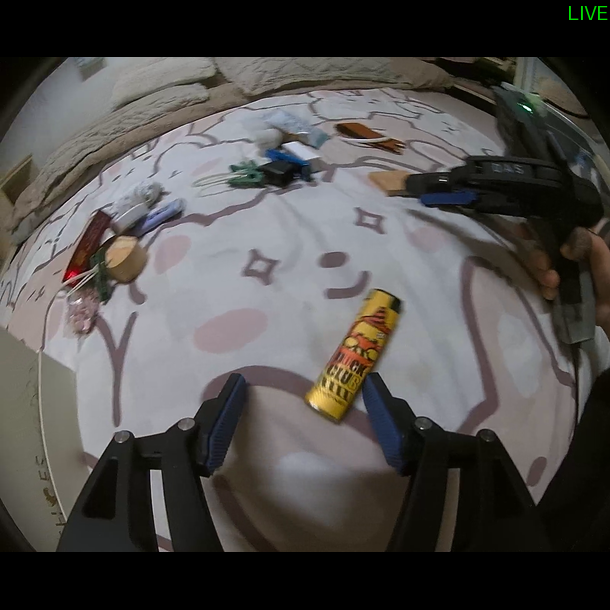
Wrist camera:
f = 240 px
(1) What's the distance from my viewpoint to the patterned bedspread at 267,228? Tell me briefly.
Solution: Roughly 7.1 inches.
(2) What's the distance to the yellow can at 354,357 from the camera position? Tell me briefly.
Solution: Approximately 4.6 inches.
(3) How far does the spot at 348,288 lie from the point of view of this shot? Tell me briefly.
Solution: Close to 5.8 inches.
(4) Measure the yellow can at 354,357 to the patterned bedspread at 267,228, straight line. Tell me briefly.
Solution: Roughly 5.0 inches.
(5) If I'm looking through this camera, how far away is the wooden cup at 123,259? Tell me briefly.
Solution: Approximately 6.4 inches.
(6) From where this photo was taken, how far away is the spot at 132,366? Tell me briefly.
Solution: Around 5.4 inches.
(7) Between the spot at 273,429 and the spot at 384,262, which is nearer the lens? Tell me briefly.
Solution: The spot at 273,429, I think.
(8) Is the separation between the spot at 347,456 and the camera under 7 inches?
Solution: yes
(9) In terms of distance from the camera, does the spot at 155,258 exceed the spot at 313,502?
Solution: yes
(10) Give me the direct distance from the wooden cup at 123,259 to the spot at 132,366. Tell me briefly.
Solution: About 3.9 inches apart.
